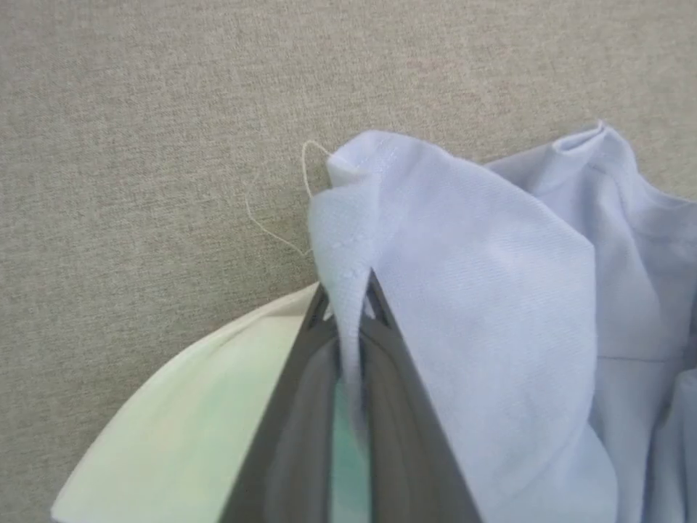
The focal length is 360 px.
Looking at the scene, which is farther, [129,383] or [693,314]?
[693,314]

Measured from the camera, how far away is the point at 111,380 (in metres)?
0.141

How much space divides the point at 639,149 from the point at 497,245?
114mm

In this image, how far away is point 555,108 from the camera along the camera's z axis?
17.8 cm

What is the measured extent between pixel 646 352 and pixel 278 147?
202 mm

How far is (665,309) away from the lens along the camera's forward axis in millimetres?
175

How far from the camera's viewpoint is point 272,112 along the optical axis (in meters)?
0.155

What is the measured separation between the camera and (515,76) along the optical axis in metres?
0.176

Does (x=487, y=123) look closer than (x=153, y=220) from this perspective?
No

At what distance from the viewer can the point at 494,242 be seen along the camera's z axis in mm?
145

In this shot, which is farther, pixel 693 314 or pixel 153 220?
pixel 693 314

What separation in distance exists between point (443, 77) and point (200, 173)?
123mm

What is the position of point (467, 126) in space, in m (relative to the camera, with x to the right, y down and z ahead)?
(0.057, -0.065, 0.169)

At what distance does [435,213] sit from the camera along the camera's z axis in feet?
0.482

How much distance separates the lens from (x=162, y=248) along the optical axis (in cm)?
14.5

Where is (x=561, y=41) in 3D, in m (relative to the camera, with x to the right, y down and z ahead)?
(0.113, -0.117, 0.182)

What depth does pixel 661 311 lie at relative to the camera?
175mm

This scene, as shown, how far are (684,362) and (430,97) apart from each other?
0.594 ft

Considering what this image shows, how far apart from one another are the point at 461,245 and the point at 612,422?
0.115m

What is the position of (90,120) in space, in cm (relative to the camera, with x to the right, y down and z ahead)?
(-11.2, -6.1, 14.4)

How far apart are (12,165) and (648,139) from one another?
30.8 cm
